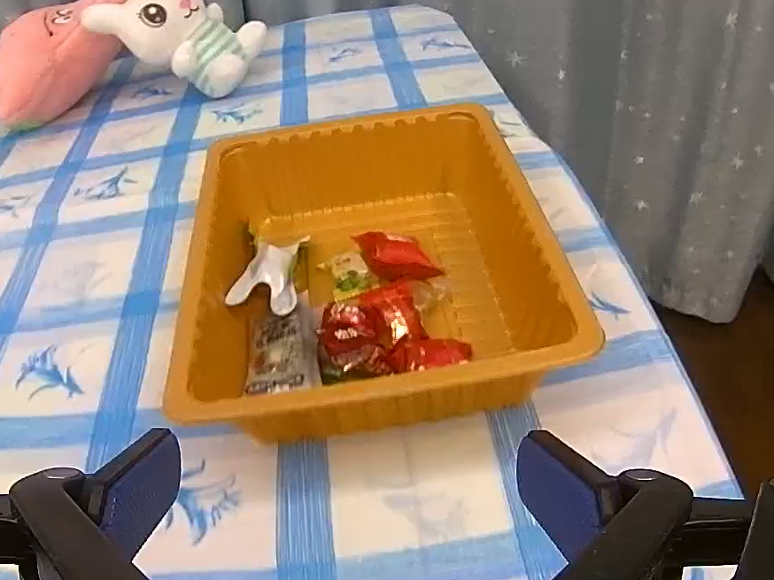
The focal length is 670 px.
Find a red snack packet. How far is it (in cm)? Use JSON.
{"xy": [392, 258], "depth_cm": 41.9}
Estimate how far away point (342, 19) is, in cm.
84.9
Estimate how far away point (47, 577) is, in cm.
7.3
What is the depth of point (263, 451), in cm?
35.3
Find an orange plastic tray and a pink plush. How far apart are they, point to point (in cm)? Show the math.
Orange plastic tray: pixel (431, 174), depth ≈ 50.6 cm
Pink plush: pixel (48, 58), depth ≈ 65.2 cm
Offset across the image ≈ 42.9 cm
Depth offset = 65.2 - 50.6 = 14.6 cm
Straight-line distance = √(offset across the image² + depth offset²) = √(42.9² + 14.6²) = 45.3 cm
